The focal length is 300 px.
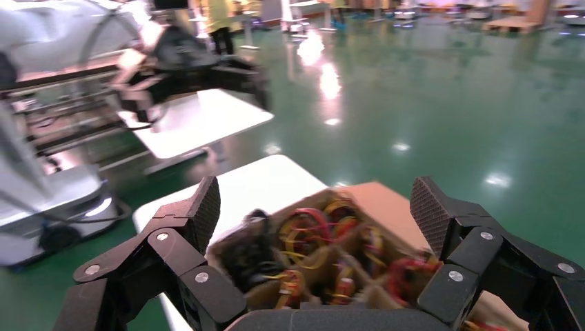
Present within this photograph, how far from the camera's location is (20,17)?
44.4 centimetres

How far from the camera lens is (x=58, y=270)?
1.460 meters

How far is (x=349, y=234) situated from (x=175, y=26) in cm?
38.8

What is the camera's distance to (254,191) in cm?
100.6

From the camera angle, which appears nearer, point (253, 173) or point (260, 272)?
point (260, 272)

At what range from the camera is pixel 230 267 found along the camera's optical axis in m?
0.453

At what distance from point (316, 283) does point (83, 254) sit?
157.1cm

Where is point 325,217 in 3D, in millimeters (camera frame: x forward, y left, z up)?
(494, -50, -80)

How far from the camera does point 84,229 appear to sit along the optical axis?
1.583 metres

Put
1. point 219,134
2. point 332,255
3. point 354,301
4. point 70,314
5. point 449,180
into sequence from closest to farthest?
1. point 70,314
2. point 354,301
3. point 332,255
4. point 219,134
5. point 449,180

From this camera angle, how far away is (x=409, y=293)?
420mm

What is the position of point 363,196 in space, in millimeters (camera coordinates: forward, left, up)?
(590, -136, -56)

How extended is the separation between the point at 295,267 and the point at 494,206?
1718 millimetres

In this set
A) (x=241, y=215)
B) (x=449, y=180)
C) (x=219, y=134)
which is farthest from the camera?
(x=449, y=180)

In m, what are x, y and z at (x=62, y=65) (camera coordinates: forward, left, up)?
(0.519, 0.405, 0.180)

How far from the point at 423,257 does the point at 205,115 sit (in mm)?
1419

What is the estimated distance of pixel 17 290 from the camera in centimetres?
137.1

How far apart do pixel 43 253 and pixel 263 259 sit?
1632 millimetres

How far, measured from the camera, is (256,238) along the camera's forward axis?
0.486 meters

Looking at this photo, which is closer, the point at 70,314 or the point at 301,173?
the point at 70,314

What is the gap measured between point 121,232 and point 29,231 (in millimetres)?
393

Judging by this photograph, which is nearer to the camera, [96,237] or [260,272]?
[260,272]

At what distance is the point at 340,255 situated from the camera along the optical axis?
46.5 cm
